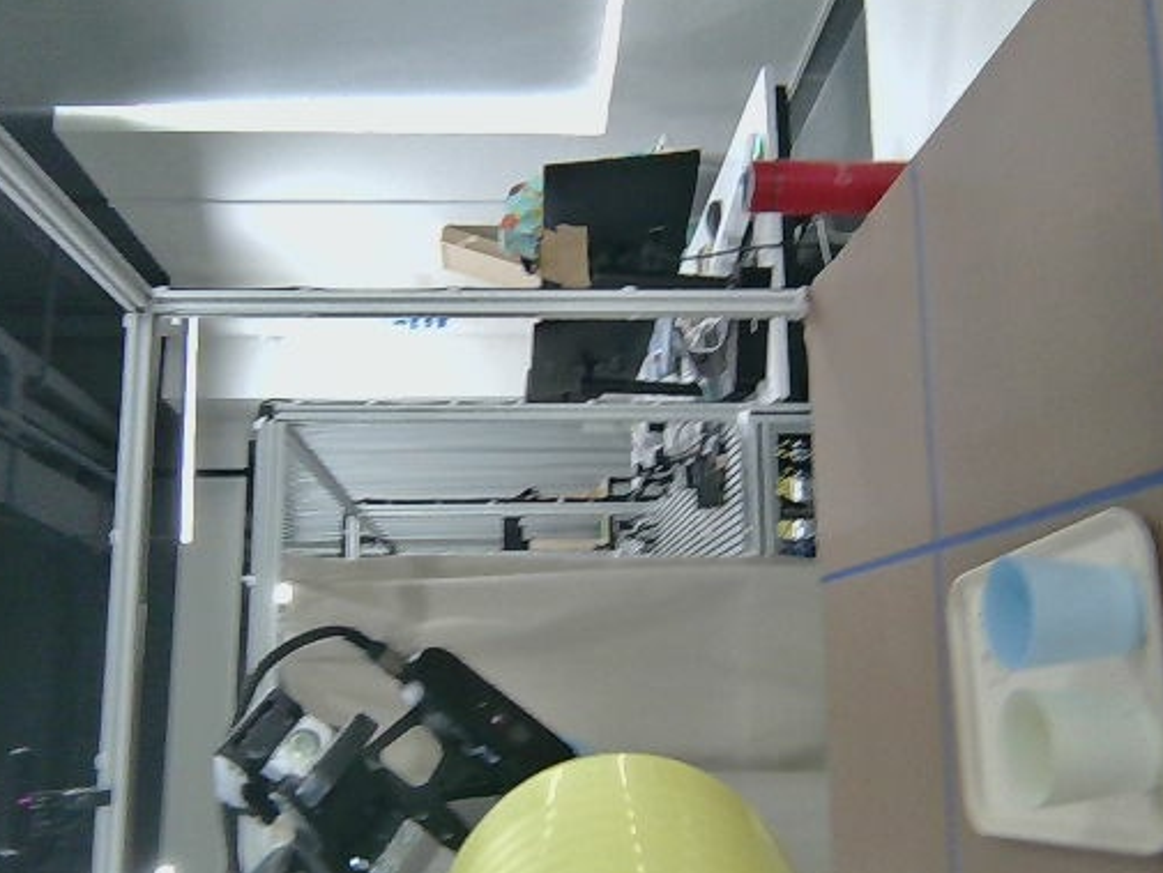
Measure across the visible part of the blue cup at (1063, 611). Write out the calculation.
Real span ≈ 6.6 cm
Endpoints: (1063, 560), (1063, 662)
Apparent span = 662 - 560 = 102 px
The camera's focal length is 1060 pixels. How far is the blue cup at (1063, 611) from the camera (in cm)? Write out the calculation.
Depth = focal length * real span / apparent span = 1060 * 6.6 / 102 = 68.6 cm
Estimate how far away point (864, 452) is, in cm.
125.6
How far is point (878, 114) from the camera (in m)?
1.493
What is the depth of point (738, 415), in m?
2.117
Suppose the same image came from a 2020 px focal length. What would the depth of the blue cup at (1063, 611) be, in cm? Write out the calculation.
Depth = focal length * real span / apparent span = 2020 * 6.6 / 102 = 130.7 cm
